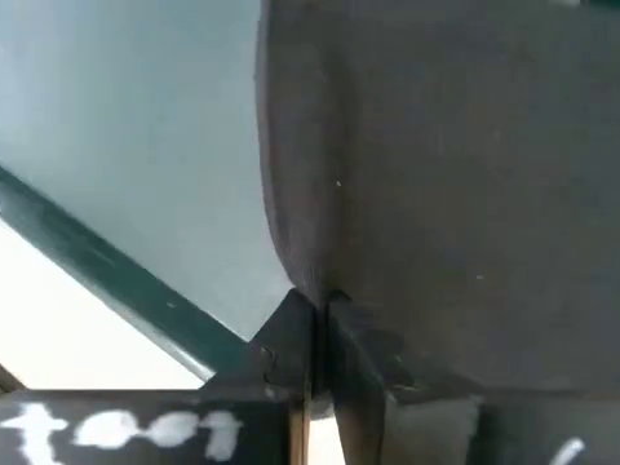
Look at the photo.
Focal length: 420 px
- Any idea how far the spot at column 384, row 153 is from the spot at column 481, row 292? [inches] Roughly is fine. Just the number.
= 2
- Any idea how far the spot at column 605, row 220 is from the spot at column 592, row 363? [inches] Roughly is fine. Just the number.
= 2
- Any idea how far the spot at column 34, row 279 is from the spot at column 25, row 384? [inches] Roughly is fine. Just the number.
= 4
- camera to the spot at column 384, row 153 distance pls
[inches] Roughly is fine. Just the number.
= 6
- is the camera less than 3.3 inches away from the spot at column 605, row 220
= no
- Looking at this photo, what's the depth of the spot at column 25, row 384? [inches] Roughly is fine. Just the number.
= 12
- The spot at column 481, row 292 — depth? [inches] Roughly is fine. Just the number.
= 6
- camera to the spot at column 432, row 266 distance pls
[inches] Roughly is fine. Just the number.
= 6
